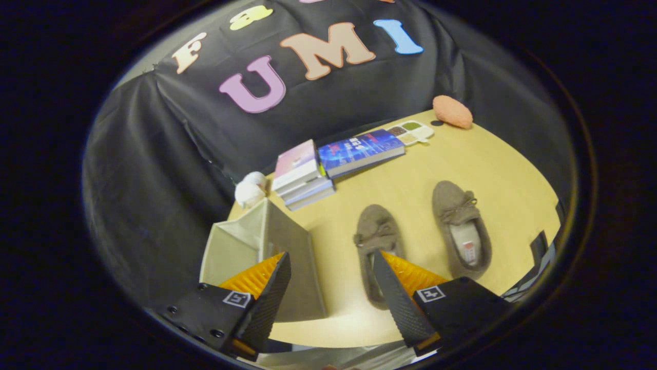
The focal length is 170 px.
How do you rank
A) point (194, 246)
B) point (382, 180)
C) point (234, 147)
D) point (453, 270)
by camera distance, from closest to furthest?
point (453, 270), point (382, 180), point (194, 246), point (234, 147)

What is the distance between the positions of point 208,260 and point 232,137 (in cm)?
77.4

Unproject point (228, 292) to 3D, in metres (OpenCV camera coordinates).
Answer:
(-0.056, 0.062, 0.061)

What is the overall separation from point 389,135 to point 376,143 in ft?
0.25

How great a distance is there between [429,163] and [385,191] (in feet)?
0.57

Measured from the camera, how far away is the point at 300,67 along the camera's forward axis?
21.20 inches

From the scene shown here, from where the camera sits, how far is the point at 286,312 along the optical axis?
0.17 metres

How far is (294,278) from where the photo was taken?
24.3 cm

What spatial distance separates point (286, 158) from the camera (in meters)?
0.62

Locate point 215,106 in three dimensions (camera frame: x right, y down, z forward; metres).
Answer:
(-0.618, -0.515, 0.615)

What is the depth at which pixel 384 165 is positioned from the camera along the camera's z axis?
49.5 centimetres

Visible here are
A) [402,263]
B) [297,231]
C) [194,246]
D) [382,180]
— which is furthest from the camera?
[194,246]

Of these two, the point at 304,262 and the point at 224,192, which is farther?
the point at 224,192

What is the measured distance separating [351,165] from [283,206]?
0.897 feet

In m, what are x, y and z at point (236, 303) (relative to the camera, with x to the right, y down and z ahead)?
(-0.047, 0.062, 0.053)

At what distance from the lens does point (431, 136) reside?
501mm

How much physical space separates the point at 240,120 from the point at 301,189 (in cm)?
60.9

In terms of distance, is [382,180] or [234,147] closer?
[382,180]

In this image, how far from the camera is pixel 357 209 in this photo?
41.2 cm

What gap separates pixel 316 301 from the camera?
0.833 feet

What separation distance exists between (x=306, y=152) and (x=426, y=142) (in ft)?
1.39

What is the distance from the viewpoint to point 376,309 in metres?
0.22

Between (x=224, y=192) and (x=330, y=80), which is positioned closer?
(x=330, y=80)
